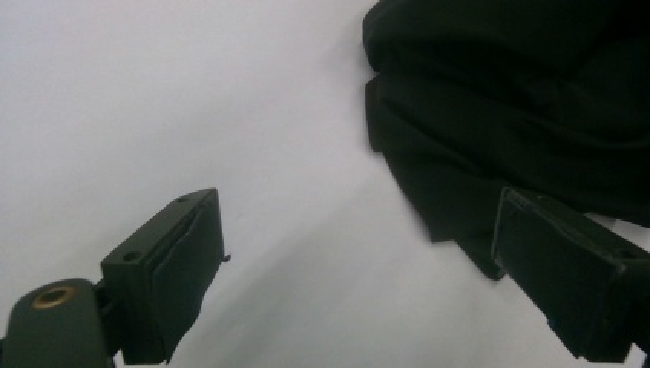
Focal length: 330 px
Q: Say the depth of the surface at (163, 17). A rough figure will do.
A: 19 centimeters
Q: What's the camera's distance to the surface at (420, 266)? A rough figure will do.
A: 14 centimeters
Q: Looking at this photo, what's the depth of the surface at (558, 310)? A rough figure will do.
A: 7 centimeters
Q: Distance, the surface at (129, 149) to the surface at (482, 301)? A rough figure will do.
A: 17 centimeters
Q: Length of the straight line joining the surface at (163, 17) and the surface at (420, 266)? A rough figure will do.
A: 20 centimeters
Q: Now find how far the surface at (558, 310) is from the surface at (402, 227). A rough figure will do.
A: 8 centimeters
